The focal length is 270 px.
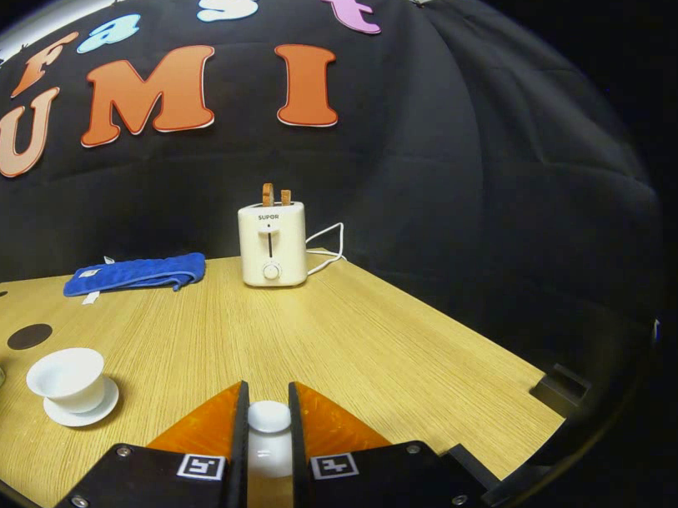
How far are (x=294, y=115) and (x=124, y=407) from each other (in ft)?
2.455

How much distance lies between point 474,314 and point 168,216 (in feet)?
2.944

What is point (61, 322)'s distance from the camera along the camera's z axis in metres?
0.248

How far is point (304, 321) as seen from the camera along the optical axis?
1.181 feet

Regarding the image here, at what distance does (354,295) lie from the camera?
45.7 cm

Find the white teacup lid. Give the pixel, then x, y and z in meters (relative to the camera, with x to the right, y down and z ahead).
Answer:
(269, 417), at (-0.027, 0.089, 0.102)

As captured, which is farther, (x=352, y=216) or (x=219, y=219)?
(x=352, y=216)

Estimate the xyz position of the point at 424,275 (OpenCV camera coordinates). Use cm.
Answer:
(24.7, 6.4, 73.9)

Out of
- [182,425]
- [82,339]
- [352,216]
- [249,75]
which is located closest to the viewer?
[182,425]

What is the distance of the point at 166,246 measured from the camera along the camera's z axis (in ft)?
1.969

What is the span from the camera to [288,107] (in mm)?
599

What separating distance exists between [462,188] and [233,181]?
0.609 meters

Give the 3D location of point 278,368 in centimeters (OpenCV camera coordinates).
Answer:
(-5.7, 13.4, 24.8)

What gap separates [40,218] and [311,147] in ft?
2.660

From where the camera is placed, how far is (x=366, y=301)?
1.425ft

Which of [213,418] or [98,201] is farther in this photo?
[98,201]

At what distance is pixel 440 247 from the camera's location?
2.327 ft

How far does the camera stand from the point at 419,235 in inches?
28.63
